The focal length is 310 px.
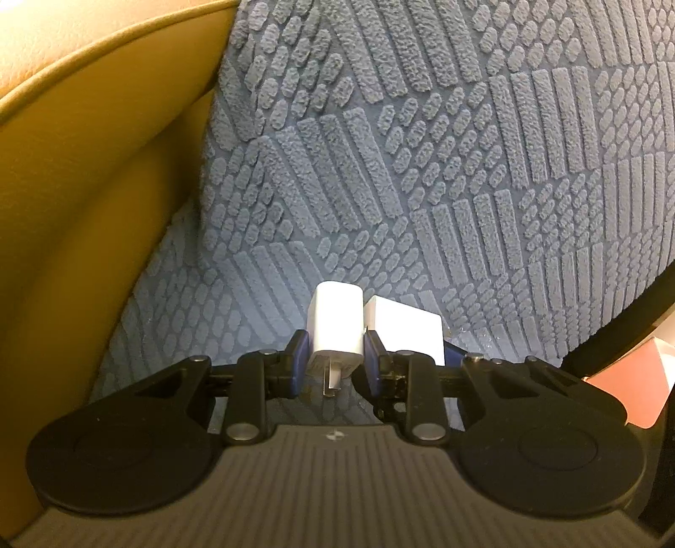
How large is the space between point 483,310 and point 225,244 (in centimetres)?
17.9

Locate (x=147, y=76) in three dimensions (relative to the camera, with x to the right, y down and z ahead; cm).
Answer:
(-6.8, -6.8, 8.2)

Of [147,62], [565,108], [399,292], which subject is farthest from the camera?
[399,292]

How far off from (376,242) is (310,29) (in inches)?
4.65

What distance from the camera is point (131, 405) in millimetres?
61

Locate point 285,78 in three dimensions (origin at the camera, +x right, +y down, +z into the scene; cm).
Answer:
(-2.5, -8.8, 12.7)

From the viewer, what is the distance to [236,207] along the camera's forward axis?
16.9cm

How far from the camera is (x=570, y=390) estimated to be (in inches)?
2.62

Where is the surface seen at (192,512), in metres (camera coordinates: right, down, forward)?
(-0.024, 0.040, 0.037)

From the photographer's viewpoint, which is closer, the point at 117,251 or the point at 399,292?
the point at 117,251

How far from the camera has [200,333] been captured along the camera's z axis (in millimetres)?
166

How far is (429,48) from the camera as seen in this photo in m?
0.111

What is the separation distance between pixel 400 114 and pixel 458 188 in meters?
0.049

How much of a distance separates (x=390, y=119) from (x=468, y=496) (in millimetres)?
144

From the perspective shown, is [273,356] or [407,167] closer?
[273,356]

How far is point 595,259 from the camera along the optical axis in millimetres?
171

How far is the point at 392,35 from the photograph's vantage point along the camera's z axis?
108 mm

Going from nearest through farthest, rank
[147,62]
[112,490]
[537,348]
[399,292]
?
[112,490] → [147,62] → [399,292] → [537,348]

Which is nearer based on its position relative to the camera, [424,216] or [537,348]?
[424,216]

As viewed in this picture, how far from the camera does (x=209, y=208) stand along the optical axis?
0.169 m

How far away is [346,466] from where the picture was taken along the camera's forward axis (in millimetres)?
52

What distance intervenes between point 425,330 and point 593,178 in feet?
0.453

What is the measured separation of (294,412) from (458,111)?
0.583 ft
